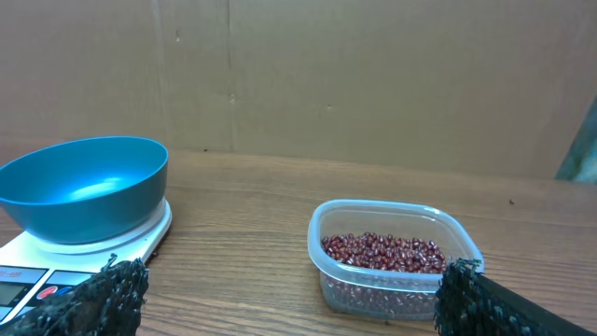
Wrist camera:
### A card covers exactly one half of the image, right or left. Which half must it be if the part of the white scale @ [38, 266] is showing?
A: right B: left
A: right

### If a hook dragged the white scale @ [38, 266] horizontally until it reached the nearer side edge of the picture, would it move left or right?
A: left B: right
A: left

